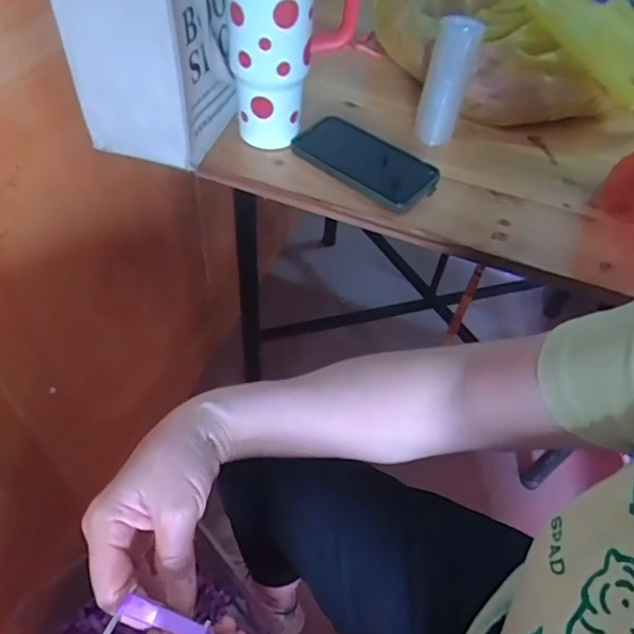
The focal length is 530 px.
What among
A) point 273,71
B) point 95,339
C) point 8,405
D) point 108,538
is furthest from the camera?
point 95,339

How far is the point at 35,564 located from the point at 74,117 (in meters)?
0.643

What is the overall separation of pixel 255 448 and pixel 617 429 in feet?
0.747

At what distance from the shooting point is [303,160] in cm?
59.5

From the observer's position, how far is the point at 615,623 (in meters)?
0.243

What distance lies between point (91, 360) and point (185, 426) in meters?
0.538

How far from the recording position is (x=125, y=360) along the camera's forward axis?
0.894 meters

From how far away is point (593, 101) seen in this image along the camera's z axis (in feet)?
2.227

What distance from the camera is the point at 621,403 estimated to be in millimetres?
279

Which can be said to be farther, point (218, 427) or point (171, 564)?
point (218, 427)

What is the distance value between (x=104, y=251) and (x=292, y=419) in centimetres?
47.5

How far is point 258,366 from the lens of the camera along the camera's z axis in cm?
120.7

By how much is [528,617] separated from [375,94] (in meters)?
0.629

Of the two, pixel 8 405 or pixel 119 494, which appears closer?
pixel 119 494

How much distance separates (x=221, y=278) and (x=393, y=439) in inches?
33.41

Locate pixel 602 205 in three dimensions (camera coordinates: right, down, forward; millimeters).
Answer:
(321, -125, 593)

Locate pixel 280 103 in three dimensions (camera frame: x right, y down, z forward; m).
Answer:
(-0.039, -0.228, 0.562)

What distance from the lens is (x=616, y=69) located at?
25.72 inches

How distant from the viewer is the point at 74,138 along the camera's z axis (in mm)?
617

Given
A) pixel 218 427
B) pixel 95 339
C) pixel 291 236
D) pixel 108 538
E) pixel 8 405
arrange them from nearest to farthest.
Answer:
pixel 108 538, pixel 218 427, pixel 8 405, pixel 95 339, pixel 291 236

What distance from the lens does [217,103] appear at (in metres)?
0.595

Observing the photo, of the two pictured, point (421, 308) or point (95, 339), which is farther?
point (421, 308)

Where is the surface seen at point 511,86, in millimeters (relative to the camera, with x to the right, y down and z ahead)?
(231, -274, 628)
